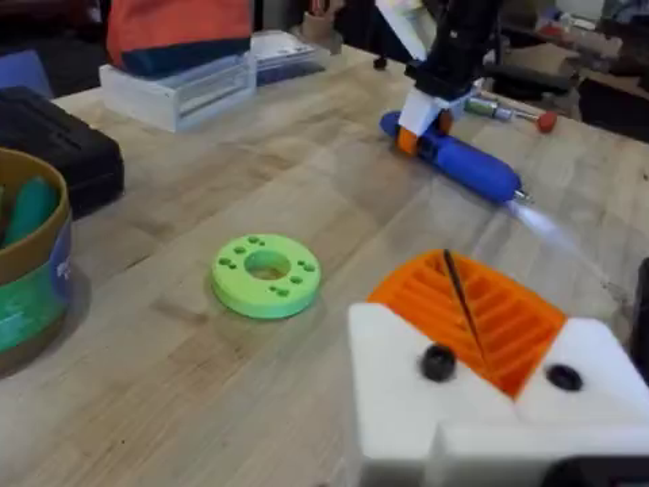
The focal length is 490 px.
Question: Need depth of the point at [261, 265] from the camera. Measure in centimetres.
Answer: 42.1 centimetres

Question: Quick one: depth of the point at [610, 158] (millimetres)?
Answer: 741 millimetres

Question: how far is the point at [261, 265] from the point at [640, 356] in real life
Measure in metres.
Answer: 0.319 metres

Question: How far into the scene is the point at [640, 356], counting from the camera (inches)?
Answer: 15.6 inches

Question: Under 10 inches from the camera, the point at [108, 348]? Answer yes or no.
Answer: no

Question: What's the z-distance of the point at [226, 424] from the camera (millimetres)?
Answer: 308 millimetres

